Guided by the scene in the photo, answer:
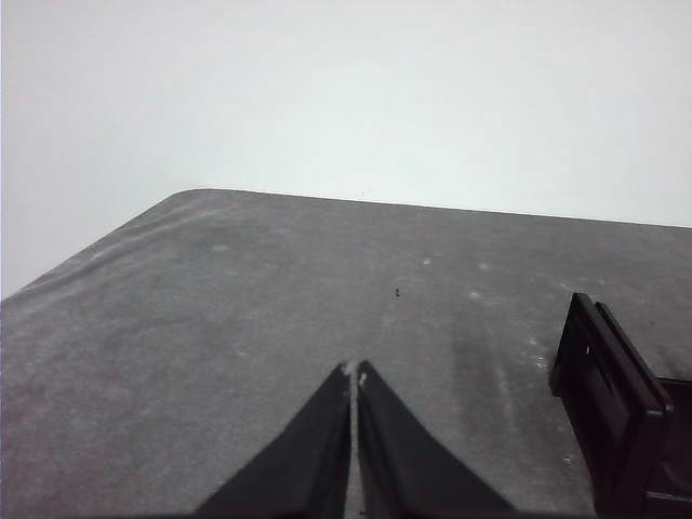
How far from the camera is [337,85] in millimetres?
684

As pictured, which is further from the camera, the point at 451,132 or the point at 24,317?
the point at 451,132

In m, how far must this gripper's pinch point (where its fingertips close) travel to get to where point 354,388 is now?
0.130

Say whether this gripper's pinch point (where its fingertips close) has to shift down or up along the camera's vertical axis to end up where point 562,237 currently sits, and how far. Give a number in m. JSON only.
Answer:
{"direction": "up", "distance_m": 0.060}

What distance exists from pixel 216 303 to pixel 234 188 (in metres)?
0.344

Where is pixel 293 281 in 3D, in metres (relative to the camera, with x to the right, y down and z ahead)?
(-0.062, 0.022, 0.499)

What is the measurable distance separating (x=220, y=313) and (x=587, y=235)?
49.2 centimetres

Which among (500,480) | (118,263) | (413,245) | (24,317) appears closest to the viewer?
(500,480)

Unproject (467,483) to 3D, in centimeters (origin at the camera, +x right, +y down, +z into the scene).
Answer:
(1.7, 3.3, 7.3)

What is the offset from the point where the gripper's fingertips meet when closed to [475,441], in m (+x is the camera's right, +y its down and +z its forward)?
(0.076, 0.086, 0.190)

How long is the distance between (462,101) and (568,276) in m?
0.284

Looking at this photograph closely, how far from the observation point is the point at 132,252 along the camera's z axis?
550 millimetres

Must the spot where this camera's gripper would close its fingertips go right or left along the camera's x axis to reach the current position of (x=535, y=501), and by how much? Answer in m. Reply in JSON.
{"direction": "right", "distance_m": 0.100}

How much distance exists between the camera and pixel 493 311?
0.461m

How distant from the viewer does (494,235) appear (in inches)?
25.44

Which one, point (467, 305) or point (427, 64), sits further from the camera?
point (427, 64)

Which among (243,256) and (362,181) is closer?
(243,256)

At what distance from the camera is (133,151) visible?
0.752m

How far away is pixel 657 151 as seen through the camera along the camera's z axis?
673mm

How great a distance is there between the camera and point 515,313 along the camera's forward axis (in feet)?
1.512

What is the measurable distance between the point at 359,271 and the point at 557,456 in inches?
10.83

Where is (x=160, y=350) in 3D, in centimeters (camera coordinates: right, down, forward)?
(-15.1, 7.1, 38.5)

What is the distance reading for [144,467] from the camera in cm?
28.3

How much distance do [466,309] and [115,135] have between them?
593mm

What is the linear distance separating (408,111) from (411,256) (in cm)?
23.5

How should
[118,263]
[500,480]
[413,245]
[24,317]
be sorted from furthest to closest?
[413,245] → [118,263] → [24,317] → [500,480]

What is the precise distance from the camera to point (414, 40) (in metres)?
0.652
